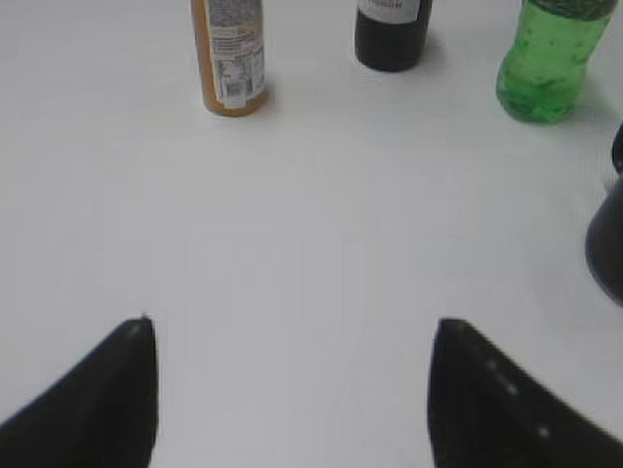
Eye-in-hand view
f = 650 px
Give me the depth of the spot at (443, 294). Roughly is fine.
400 mm.

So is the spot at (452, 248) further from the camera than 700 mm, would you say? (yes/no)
No.

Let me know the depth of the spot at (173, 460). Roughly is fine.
333 mm.

